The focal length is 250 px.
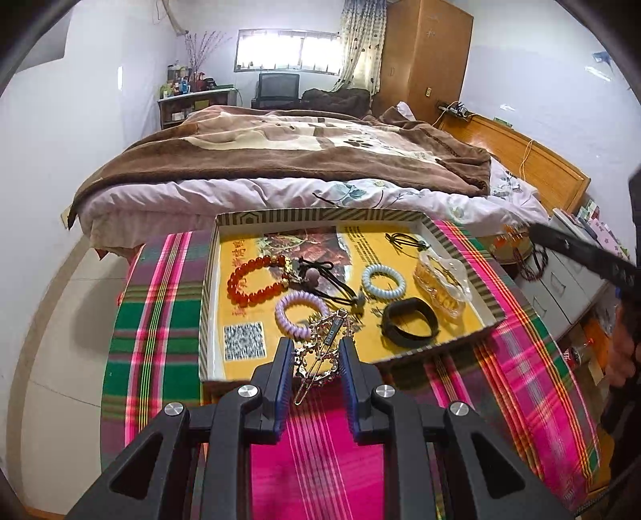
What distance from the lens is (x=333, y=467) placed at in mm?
148

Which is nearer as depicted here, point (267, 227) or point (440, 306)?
point (440, 306)

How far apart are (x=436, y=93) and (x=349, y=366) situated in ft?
7.954

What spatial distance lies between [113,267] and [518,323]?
57.26 inches

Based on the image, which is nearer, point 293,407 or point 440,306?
point 293,407

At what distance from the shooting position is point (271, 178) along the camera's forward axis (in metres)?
0.605

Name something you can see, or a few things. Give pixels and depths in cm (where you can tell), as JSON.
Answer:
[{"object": "gold hair clip", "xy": [321, 352]}, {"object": "tray", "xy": [208, 288], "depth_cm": 23.1}]

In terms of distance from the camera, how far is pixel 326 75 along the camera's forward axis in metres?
1.975

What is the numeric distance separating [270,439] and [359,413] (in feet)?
0.096

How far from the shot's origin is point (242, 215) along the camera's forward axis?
315 millimetres

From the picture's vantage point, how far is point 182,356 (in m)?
0.198

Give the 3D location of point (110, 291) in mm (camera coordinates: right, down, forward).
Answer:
(-922, 53, 806)

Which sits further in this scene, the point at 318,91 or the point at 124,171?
the point at 318,91

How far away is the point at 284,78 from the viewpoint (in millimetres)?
1894

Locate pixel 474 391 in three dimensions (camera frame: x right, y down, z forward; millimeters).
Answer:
(163, 116, 199)

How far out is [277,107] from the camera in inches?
79.83

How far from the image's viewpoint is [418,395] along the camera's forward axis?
0.198 m

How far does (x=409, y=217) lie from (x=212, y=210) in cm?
44.6
